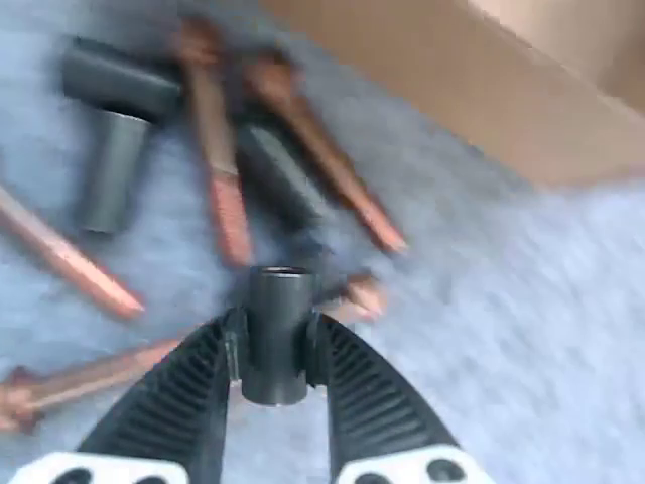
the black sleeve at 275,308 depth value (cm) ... 12
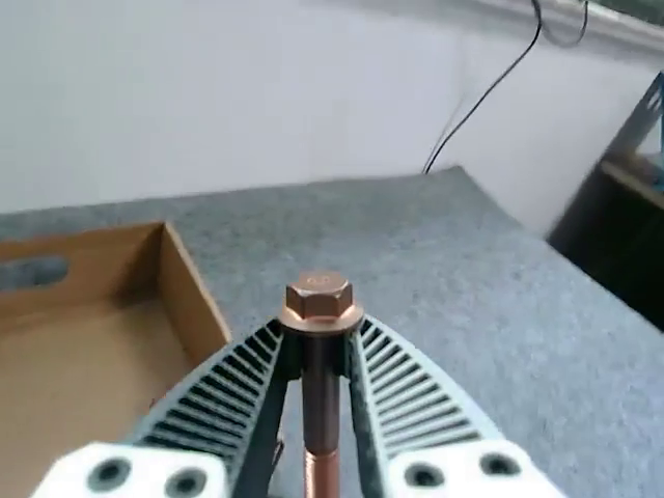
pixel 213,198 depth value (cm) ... 50
